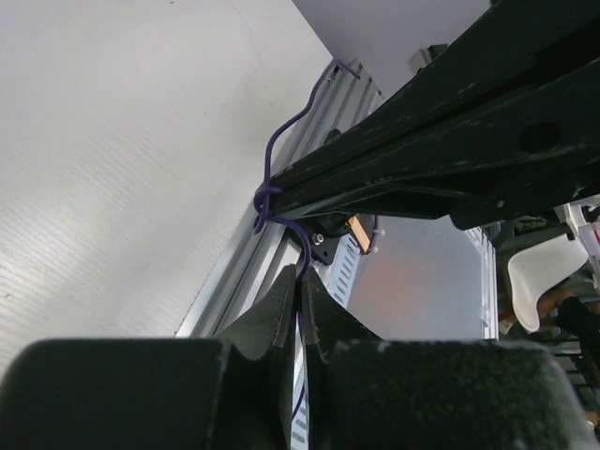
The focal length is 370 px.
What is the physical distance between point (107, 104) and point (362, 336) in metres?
0.294

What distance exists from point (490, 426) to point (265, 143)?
40.2 cm

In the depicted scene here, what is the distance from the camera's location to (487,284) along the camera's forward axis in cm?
80.3

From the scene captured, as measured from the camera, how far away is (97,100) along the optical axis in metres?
0.282

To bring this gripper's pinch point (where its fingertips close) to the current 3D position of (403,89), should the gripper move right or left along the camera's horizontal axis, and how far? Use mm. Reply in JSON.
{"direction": "right", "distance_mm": 31}

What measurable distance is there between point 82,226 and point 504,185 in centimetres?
25.4

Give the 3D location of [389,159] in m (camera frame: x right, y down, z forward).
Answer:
(0.026, -0.021, 0.109)

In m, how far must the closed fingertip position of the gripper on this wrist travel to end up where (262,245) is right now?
0.221

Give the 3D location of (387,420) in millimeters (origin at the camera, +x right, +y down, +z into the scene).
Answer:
(7, 15, 29)

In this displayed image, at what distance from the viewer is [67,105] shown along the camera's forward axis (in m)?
0.265

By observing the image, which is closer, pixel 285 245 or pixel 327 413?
pixel 327 413

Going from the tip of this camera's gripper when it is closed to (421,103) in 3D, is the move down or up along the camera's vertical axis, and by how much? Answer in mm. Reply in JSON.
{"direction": "up", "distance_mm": 53}

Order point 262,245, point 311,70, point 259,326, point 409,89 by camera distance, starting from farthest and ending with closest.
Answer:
point 311,70 > point 262,245 > point 409,89 > point 259,326

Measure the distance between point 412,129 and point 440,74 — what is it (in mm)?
16

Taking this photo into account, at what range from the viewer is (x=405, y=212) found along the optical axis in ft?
0.494

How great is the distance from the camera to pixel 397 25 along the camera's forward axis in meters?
0.583

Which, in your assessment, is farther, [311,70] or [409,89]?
[311,70]

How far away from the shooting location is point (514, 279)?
2.435 meters

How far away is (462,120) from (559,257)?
281.7 centimetres

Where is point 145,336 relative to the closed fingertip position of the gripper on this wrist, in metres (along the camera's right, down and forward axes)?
(-0.110, 0.058, 0.111)

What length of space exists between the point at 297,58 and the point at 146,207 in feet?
1.075

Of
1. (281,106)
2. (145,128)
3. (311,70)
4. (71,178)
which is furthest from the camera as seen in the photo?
(311,70)

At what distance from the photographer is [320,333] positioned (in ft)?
0.261

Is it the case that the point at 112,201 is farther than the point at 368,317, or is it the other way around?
the point at 368,317

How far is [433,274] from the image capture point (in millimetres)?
628

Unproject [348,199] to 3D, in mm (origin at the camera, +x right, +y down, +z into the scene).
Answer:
(16, -11, 128)

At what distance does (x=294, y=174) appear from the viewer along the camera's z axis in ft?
0.381
